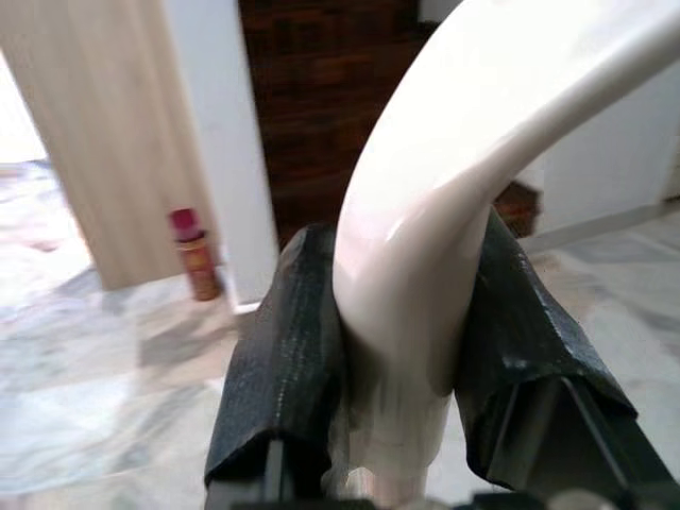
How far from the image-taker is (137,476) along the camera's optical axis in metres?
0.925

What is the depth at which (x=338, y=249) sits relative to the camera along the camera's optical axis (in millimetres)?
63

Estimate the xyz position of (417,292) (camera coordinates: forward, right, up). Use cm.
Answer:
(5.6, 1.0, -0.6)

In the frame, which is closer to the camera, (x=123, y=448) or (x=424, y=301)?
(x=424, y=301)

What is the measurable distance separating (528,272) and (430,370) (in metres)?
0.022

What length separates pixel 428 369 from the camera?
0.216 feet

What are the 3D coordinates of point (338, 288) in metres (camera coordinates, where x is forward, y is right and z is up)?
(0.062, 0.000, -0.006)

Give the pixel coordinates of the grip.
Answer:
(425, 235)

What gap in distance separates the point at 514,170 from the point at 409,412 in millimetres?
43

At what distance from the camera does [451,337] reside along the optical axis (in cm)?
6.3

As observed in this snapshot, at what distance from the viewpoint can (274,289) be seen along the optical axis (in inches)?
2.63

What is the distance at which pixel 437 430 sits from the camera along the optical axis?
0.282 ft

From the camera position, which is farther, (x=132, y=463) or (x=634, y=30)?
(x=132, y=463)

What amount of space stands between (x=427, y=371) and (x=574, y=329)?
0.022 m

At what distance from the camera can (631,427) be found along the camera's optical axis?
61mm

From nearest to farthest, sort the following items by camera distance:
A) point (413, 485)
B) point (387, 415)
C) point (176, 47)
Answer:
point (387, 415)
point (413, 485)
point (176, 47)

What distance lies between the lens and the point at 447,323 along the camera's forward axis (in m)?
0.061
